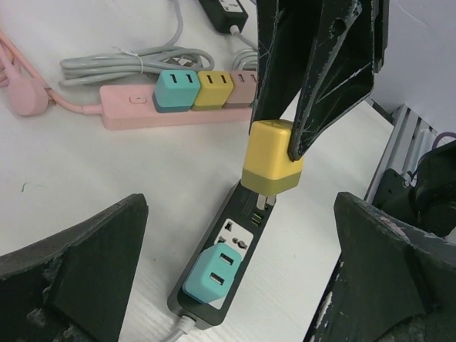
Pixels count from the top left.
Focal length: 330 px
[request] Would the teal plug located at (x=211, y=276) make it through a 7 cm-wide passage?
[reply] Yes.
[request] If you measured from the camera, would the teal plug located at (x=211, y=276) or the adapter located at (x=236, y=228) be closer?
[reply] The teal plug.
